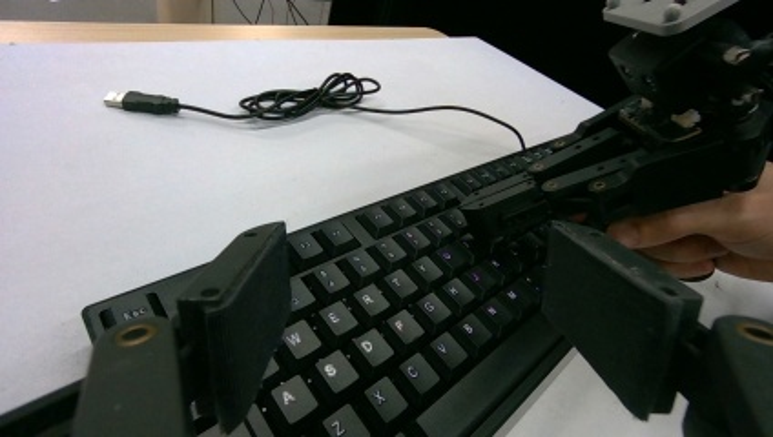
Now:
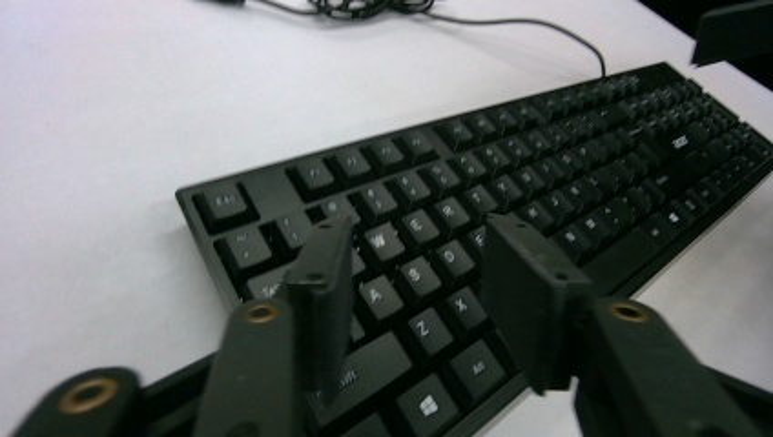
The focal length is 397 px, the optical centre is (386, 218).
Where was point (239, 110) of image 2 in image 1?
[165, 215]
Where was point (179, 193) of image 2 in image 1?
[86, 310]
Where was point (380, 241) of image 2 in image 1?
[295, 339]
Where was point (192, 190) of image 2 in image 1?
[100, 305]
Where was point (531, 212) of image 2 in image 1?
[452, 290]
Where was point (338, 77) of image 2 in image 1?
[268, 174]
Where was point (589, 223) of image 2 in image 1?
[511, 294]
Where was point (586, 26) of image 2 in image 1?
[506, 105]
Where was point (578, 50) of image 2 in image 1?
[497, 128]
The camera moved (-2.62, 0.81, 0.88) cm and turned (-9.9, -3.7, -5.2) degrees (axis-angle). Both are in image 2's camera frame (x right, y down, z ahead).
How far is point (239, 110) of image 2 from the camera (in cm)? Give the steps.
In image 1: (165, 215)
Lens distortion: small
With the camera's turn undone = (165, 215) rotated by (9.9, 3.7, 5.2) degrees = (198, 128)
Parallax in x = 198 - 239 = -41 px
Pixels from centre = 198 - 386 = -188 px
Depth = (focal length * move right - pixels from centre * move ahead) / parallax = (397 * (-2.62) - (-188) * 0.88) / (-41) = (-1040.14 - (-165.44)) / (-41) = -874.7 / (-41) = 21.3 cm
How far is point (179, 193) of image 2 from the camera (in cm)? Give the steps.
In image 1: (86, 310)
Lens distortion: small
With the camera's turn undone = (86, 310) rotated by (9.9, 3.7, 5.2) degrees = (126, 213)
Parallax in x = 126 - 179 = -53 px
Pixels from centre = 126 - 386 = -260 px
Depth = (focal length * move right - pixels from centre * move ahead) / parallax = (397 * (-2.62) - (-260) * 0.88) / (-53) = (-1040.14 - (-228.8)) / (-53) = -811.34 / (-53) = 15.3 cm
